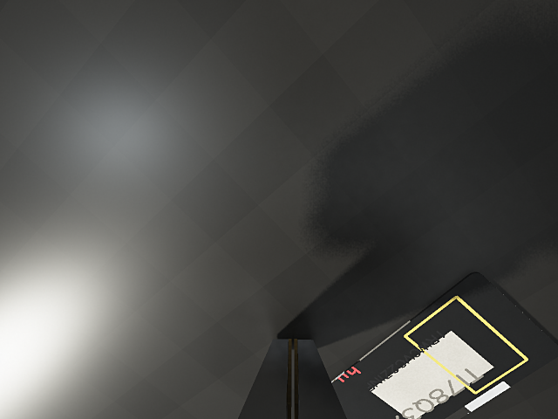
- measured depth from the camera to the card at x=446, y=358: 0.129 metres
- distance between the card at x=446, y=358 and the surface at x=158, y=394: 0.122 metres
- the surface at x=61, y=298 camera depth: 0.127 metres
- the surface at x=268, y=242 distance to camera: 0.115 metres
